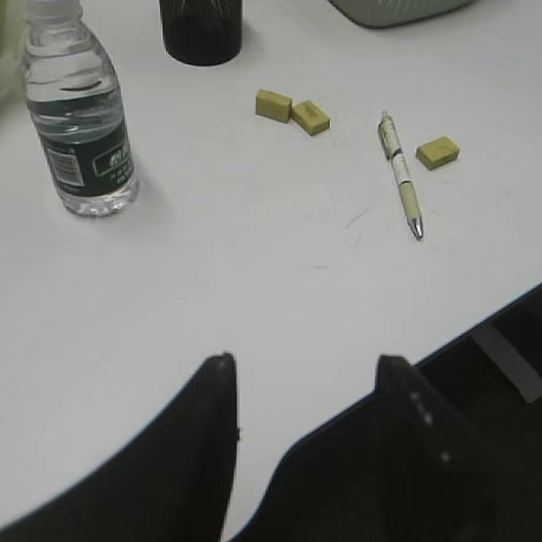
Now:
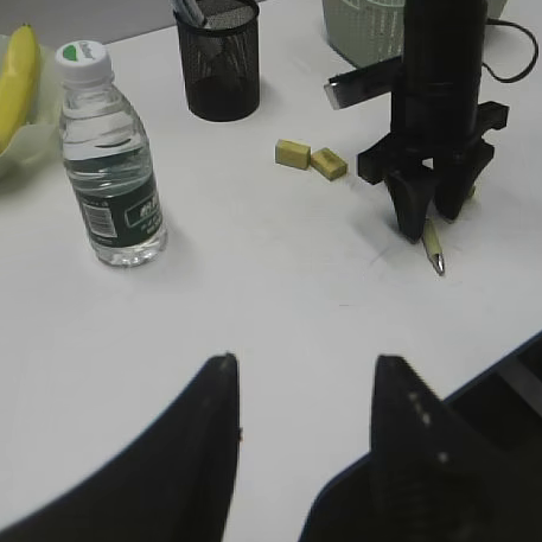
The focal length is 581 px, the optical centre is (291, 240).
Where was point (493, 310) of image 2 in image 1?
[469, 277]
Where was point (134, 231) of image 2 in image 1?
[103, 181]
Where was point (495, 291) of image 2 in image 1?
[471, 258]
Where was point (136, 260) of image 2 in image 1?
[106, 210]
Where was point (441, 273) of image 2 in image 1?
[419, 237]
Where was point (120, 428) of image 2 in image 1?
[84, 385]
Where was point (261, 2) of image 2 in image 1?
out of view
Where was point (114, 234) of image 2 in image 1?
[81, 182]
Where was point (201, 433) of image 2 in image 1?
on the gripper
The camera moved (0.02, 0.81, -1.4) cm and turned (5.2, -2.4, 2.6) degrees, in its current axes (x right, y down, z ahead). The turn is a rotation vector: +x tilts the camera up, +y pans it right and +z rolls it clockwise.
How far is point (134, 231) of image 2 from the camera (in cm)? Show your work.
In image 1: (103, 181)
Lens distortion: small
With the camera's turn undone = (103, 181) rotated by (-5.2, 2.4, -2.6) degrees = (129, 242)
Shift in y = 242 - 231 = 11 px
Pixels from centre = 242 - 240 = 2 px
Depth = (focal length * move down - pixels from centre * move ahead) / shift = (581 * 0.81 - 2 * (-1.4)) / 11 = (470.61 - (-2.8)) / 11 = 473.41 / 11 = 43.0 cm
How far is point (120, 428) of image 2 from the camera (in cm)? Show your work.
In image 1: (84, 385)
Lens distortion: small
With the camera's turn undone = (84, 385) rotated by (-5.2, 2.4, -2.6) degrees = (114, 449)
Shift in y = 449 - 428 = 21 px
Pixels from centre = 449 - 240 = 209 px
Depth = (focal length * move down - pixels from centre * move ahead) / shift = (581 * 0.81 - 209 * (-1.4)) / 21 = (470.61 - (-292.6)) / 21 = 763.21 / 21 = 36.3 cm
